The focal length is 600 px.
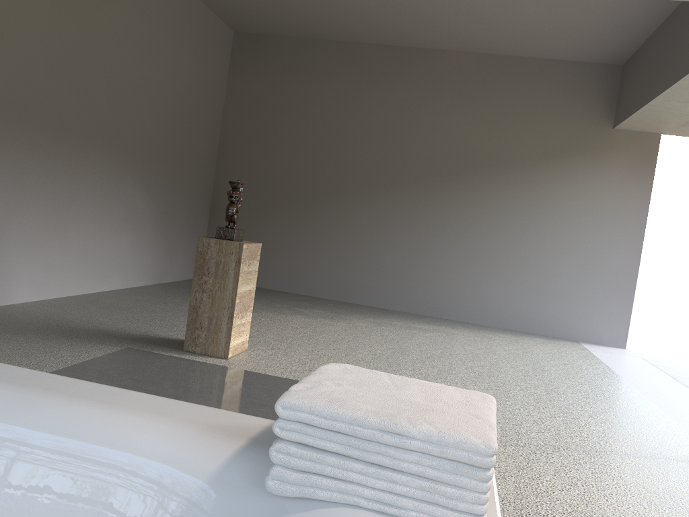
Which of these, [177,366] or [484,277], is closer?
[177,366]

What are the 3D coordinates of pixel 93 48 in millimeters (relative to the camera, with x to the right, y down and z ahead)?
(-1965, -1597, 4679)

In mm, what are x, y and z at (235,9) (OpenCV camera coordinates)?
(-1159, -2595, 6363)

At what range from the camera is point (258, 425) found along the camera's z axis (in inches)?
42.9

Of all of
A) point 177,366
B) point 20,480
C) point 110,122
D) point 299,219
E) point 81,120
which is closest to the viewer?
point 20,480

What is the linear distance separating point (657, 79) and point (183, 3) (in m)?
4.45

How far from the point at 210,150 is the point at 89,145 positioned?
7.54 feet

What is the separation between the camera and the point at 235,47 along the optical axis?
718cm

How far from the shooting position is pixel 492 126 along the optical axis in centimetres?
663

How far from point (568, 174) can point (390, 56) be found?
7.82 feet

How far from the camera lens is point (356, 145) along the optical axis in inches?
273

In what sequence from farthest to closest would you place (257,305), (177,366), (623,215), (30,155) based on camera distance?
(623,215) > (257,305) > (30,155) > (177,366)

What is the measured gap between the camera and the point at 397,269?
22.5 ft

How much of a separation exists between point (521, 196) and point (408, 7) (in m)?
2.38

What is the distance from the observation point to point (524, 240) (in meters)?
6.59

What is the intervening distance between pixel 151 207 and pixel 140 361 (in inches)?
117

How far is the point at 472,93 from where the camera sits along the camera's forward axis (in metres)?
6.67

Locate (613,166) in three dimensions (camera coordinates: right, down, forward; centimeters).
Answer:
(289, -92, 641)

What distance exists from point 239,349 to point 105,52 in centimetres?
280

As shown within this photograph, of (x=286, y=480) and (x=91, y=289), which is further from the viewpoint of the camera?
(x=91, y=289)

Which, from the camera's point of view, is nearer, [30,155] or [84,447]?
[84,447]

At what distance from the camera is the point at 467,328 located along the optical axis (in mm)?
6236

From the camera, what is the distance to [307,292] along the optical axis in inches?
278
